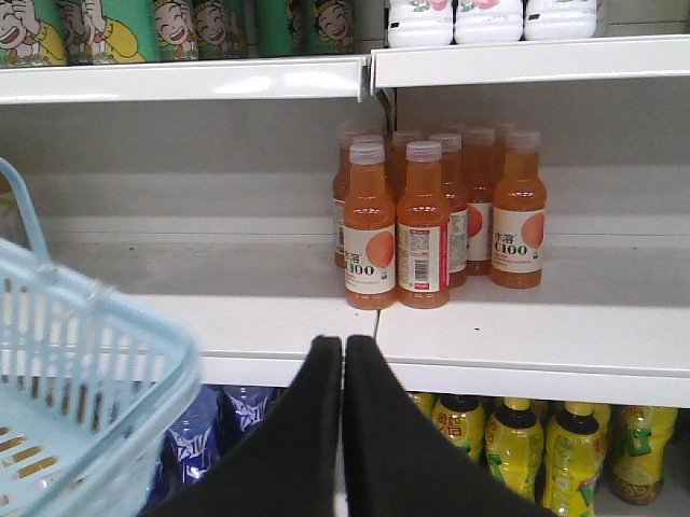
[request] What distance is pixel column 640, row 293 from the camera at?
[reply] Depth: 0.65 m.
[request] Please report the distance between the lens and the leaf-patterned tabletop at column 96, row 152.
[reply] There isn't a leaf-patterned tabletop in this view.
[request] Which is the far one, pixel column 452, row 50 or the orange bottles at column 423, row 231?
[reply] It would be the orange bottles at column 423, row 231.
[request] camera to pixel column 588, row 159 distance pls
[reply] Roughly 0.77 m.
